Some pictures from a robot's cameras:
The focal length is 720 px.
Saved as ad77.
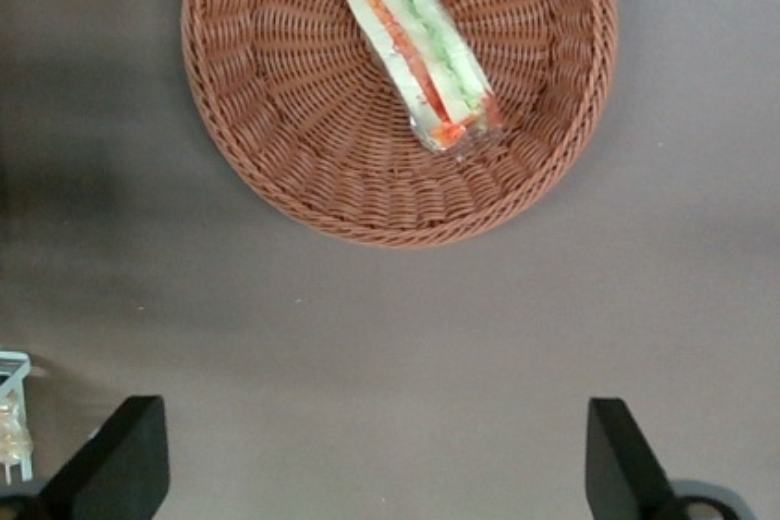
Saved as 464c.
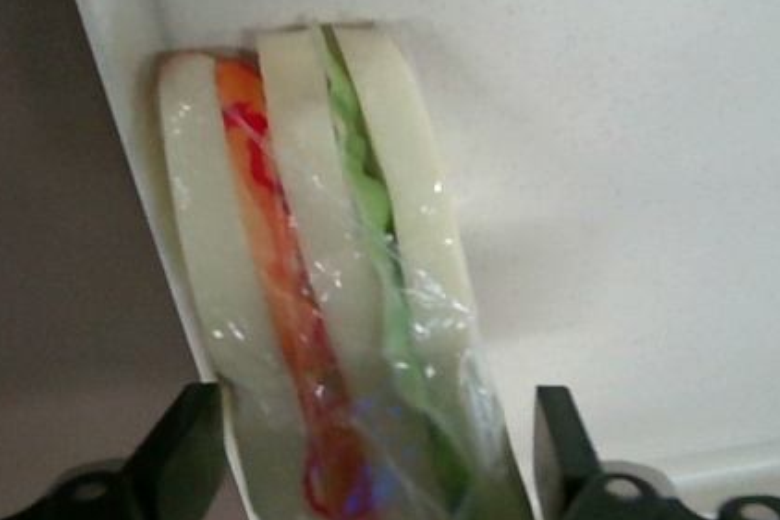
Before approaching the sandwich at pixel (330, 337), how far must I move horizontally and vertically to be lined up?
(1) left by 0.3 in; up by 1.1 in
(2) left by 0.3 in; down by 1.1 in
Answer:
(1) left by 0.3 in; up by 1.1 in
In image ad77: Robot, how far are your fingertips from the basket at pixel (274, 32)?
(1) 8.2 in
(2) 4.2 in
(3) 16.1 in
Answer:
(3) 16.1 in
